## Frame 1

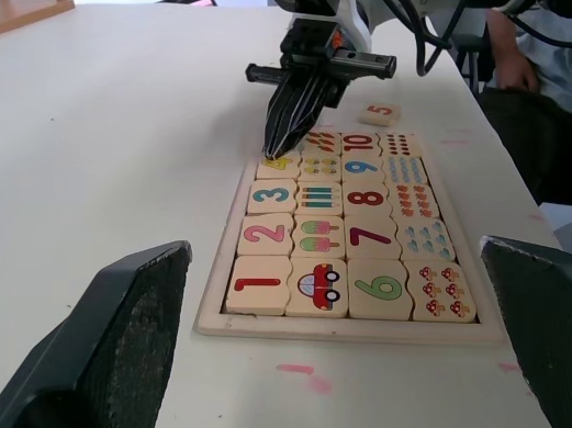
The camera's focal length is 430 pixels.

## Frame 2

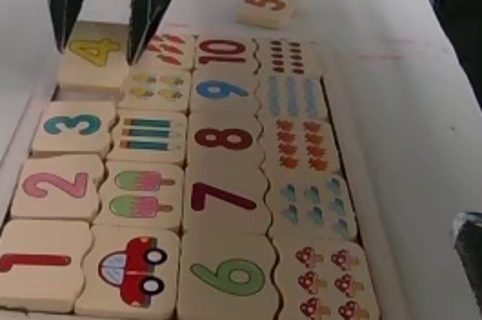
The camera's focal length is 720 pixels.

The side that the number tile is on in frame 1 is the right.
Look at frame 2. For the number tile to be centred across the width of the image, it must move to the right.
